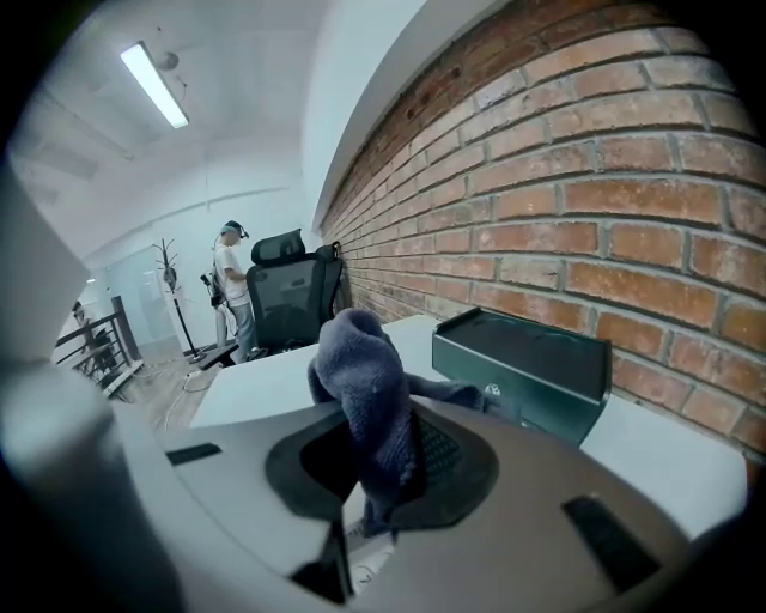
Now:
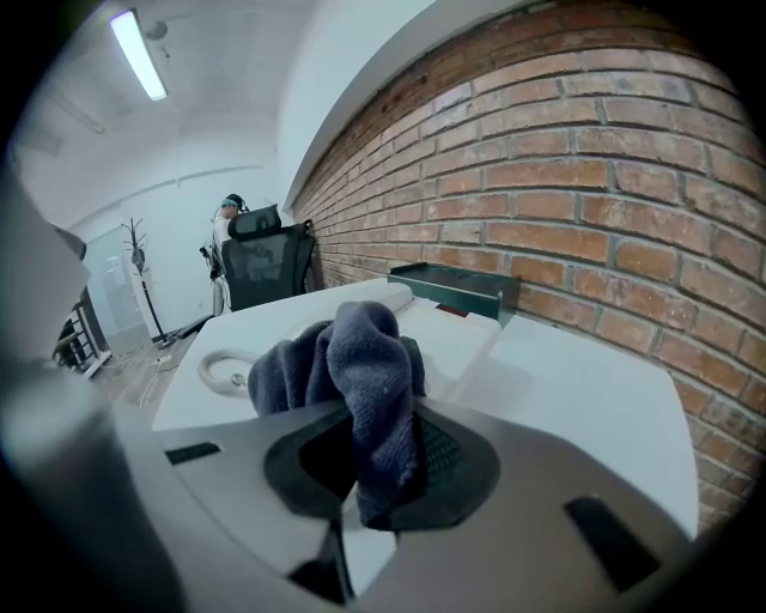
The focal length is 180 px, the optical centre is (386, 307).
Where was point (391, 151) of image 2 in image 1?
[425, 163]
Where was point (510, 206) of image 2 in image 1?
[601, 241]
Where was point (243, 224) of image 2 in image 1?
[267, 250]
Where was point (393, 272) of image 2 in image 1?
[441, 327]
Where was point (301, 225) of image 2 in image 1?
[328, 247]
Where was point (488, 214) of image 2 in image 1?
[569, 250]
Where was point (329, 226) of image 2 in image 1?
[357, 250]
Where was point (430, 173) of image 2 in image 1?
[480, 188]
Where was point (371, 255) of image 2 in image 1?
[405, 286]
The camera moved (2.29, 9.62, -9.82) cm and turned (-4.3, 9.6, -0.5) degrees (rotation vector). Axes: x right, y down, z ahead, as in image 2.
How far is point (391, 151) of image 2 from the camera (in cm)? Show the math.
Match in image 1: (425, 163)
Lens distortion: too large to triangulate
Depth by eye: about 49.1 cm
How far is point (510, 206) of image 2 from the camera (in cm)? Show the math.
Match in image 1: (601, 241)
Lens distortion: too large to triangulate
Depth by eye: about 28.4 cm
